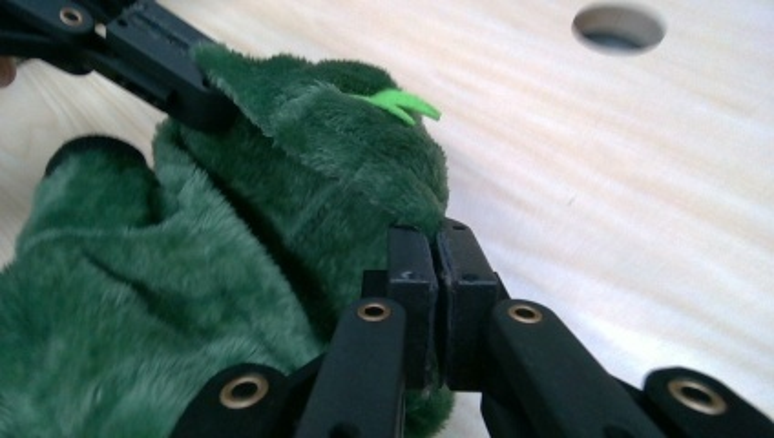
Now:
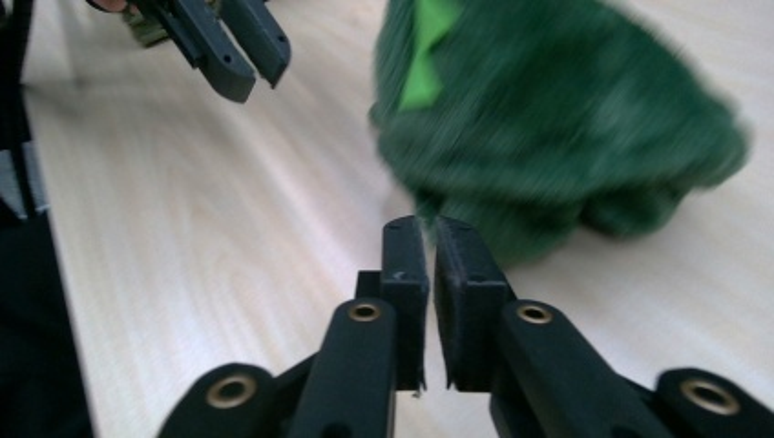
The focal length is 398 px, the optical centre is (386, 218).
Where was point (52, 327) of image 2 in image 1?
out of view
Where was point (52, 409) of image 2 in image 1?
out of view
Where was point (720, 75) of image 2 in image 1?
[468, 209]
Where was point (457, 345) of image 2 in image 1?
on the gripper
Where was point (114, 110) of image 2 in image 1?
out of view
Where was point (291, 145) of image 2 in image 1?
out of view
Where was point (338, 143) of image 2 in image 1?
out of view
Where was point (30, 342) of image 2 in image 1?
out of view
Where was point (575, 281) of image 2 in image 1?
out of view
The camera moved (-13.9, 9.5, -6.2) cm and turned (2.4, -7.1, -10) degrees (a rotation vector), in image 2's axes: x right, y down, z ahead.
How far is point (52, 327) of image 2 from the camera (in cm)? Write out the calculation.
Match in image 1: out of view, so can't triangulate
Depth ≈ 26.0 cm
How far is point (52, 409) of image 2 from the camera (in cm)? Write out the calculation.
Match in image 1: out of view, so can't triangulate
Depth ≈ 22.9 cm
